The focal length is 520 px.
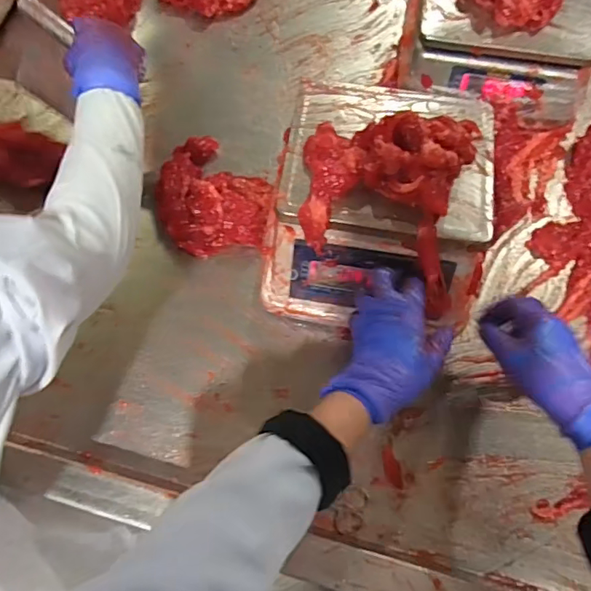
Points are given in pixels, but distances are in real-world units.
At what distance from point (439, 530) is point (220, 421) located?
0.250 metres

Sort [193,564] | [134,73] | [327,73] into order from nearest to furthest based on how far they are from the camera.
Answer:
[193,564] → [134,73] → [327,73]

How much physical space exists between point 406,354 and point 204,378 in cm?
24.0

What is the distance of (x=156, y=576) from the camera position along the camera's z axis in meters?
0.322

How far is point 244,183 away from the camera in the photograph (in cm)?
65.2

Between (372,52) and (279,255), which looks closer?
(279,255)

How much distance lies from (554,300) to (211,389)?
16.36 inches

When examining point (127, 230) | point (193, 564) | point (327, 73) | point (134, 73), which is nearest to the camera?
point (193, 564)

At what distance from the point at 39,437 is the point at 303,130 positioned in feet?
1.387

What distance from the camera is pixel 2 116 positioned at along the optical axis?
2.432 ft

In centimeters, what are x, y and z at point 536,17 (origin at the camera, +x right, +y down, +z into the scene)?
(28.9, -33.4, 60.2)

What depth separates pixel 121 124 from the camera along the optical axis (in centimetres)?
47.3

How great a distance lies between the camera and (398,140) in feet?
1.543

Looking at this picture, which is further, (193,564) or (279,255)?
(279,255)

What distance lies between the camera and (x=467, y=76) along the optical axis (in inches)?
25.68

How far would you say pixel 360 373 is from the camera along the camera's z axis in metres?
0.453

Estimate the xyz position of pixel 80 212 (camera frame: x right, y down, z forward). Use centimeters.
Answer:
(-17.1, -6.7, 41.0)

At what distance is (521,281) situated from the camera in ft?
2.059

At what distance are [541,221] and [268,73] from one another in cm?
43.5

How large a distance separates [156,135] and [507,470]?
1.953 ft

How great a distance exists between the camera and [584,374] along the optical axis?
42.9 centimetres

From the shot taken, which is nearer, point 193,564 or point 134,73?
point 193,564

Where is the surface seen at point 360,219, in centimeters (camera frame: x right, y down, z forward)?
(6.2, -7.3, 49.1)
